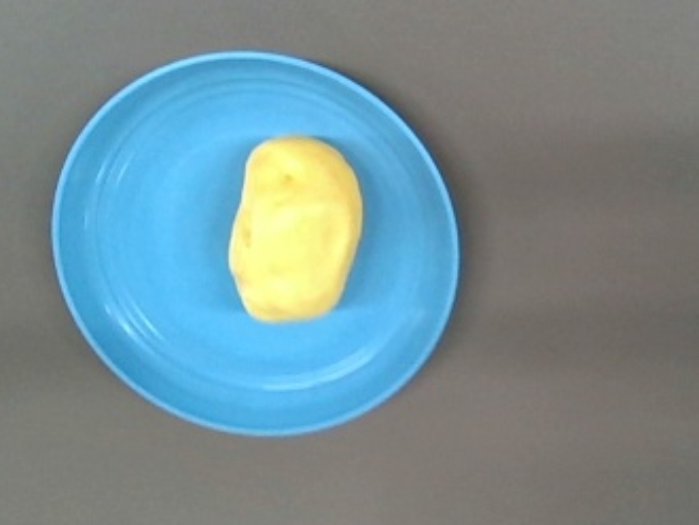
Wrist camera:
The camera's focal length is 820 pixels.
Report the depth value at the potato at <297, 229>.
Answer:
377 millimetres
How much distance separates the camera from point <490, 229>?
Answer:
422 millimetres
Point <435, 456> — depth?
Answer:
466 millimetres
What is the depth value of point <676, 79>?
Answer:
389 millimetres
